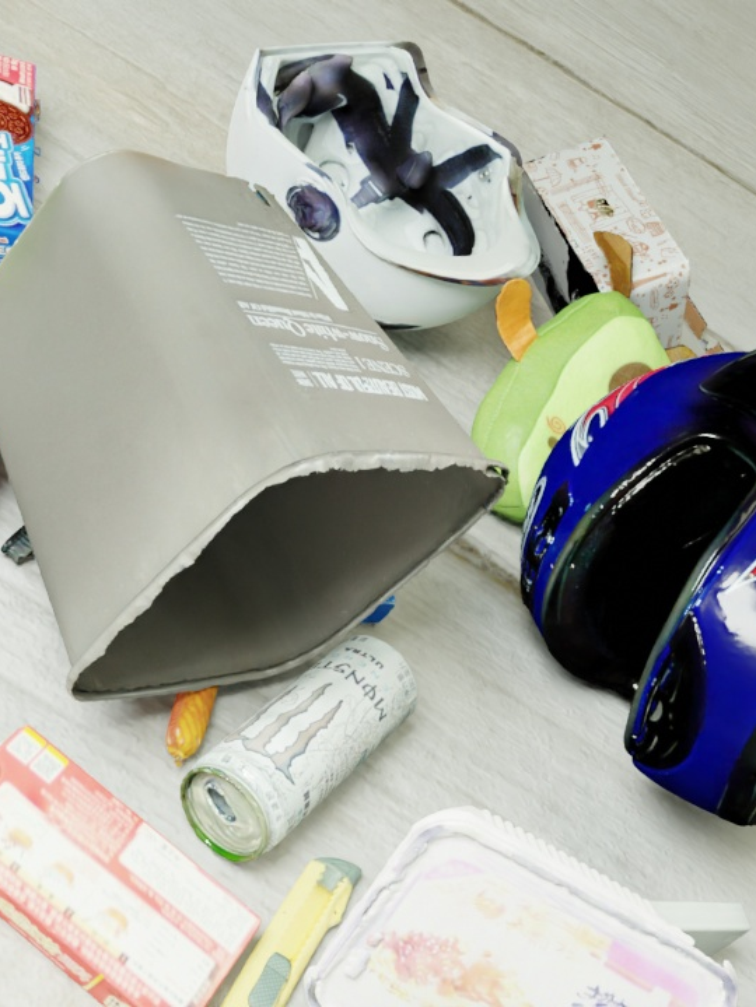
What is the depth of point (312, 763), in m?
0.659
